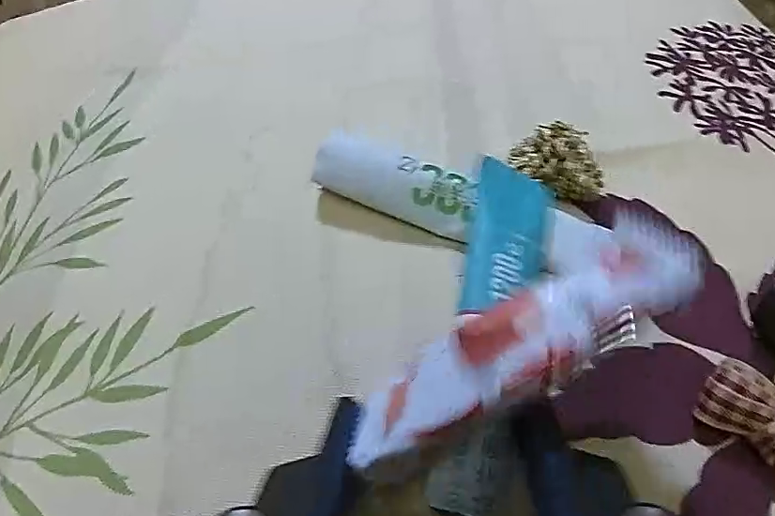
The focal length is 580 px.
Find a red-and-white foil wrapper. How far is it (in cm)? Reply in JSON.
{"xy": [525, 346], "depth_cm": 10.0}
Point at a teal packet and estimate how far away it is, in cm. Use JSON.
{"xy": [505, 240], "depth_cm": 14.6}
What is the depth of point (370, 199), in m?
0.159
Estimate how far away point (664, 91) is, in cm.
21.4
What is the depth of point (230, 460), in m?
0.120
